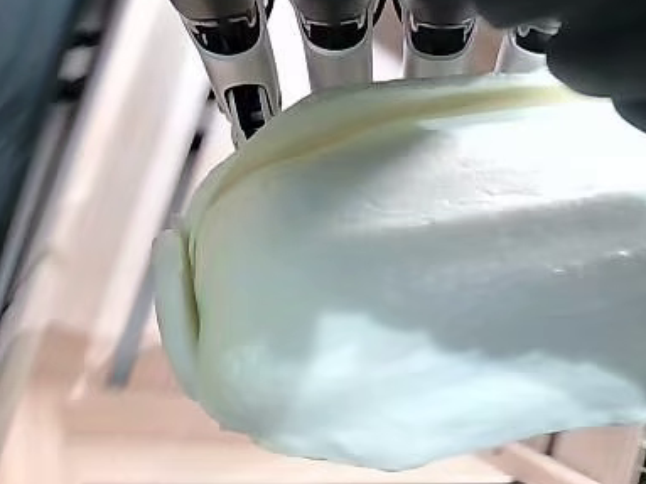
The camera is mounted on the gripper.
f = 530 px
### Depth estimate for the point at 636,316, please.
Close to 9.5 centimetres.

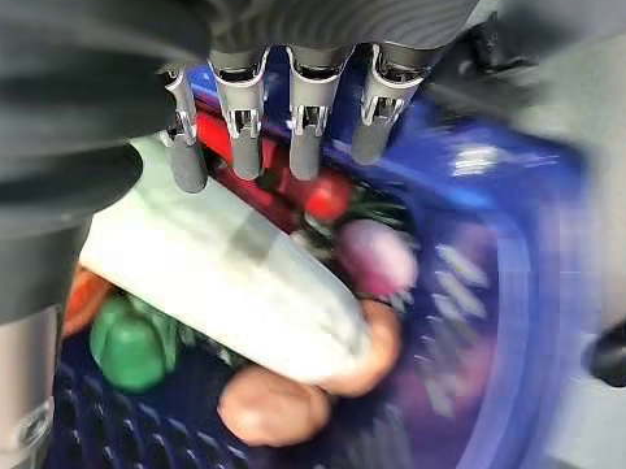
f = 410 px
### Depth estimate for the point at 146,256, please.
Close to 20.5 centimetres.

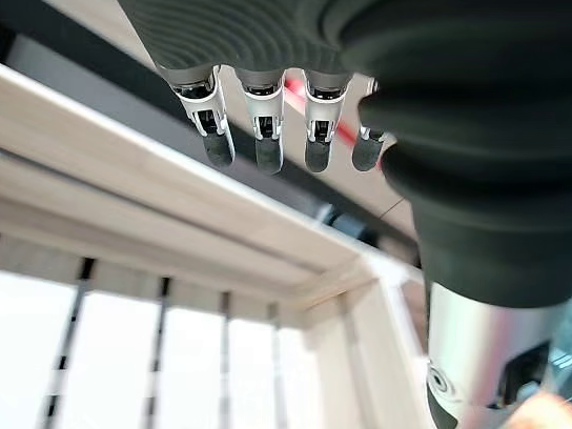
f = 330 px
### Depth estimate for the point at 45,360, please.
Close to 25.6 centimetres.

